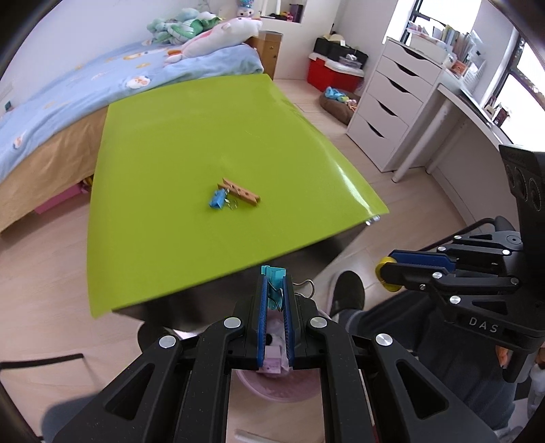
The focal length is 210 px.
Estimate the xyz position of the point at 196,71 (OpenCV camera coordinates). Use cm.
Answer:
(-23.7, -48.4, 46.4)

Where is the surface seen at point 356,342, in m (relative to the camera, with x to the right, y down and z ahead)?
(0.034, 0.046, 0.073)

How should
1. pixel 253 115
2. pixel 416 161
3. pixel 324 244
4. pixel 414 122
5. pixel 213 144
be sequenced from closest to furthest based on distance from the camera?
pixel 324 244 → pixel 213 144 → pixel 253 115 → pixel 414 122 → pixel 416 161

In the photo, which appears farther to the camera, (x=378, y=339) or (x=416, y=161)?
(x=416, y=161)

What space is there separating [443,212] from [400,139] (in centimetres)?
55.7

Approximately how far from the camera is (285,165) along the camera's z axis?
1.069 ft

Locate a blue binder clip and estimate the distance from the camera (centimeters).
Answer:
(217, 199), 25.9 centimeters

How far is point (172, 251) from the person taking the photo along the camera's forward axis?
8.76 inches

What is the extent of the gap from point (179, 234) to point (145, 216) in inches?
2.34

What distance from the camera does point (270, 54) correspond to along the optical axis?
505mm

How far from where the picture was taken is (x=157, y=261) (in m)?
0.213

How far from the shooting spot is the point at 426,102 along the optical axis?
0.598 metres

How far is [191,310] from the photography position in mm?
302

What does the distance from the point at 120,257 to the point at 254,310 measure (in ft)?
0.704

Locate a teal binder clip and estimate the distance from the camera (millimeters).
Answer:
[272, 274], 122 millimeters

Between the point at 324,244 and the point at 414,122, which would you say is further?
the point at 414,122

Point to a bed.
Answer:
[68, 102]

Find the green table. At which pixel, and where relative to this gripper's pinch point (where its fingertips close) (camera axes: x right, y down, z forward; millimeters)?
(204, 136), offset (-126, -204, 204)

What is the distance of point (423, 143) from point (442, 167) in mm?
556

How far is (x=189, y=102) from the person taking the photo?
39.5 centimetres

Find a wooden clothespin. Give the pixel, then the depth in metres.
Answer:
(242,192), 0.266 metres

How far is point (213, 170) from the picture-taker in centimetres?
29.5
